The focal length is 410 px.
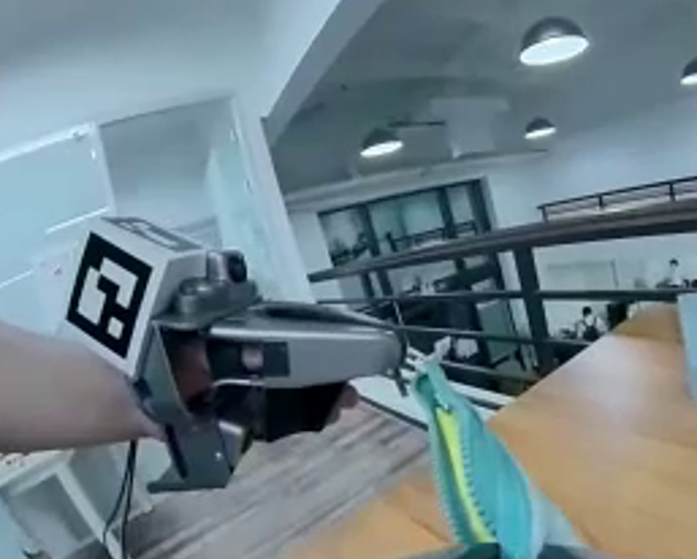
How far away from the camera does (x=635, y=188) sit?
5297mm

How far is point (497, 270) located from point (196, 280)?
6787 mm

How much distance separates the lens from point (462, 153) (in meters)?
5.408

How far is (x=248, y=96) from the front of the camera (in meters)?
2.939

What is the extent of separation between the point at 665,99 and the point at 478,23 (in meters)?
3.004

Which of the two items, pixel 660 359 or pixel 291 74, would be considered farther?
pixel 291 74

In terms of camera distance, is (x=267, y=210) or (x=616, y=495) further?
(x=267, y=210)

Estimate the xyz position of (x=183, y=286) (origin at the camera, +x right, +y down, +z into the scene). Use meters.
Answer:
(-0.098, 0.003, 0.259)

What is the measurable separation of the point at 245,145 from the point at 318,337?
293.4cm

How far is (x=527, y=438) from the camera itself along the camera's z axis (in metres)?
0.481

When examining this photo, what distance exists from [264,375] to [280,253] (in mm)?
2739

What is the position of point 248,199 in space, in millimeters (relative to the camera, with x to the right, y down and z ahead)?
(-705, -552, 3073)

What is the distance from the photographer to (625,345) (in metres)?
0.614

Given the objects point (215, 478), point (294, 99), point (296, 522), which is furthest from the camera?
point (294, 99)

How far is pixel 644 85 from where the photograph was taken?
4.756 meters

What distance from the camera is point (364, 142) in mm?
4912

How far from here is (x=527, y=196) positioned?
686.5 centimetres

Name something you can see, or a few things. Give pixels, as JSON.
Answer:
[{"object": "pouch", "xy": [475, 470]}]
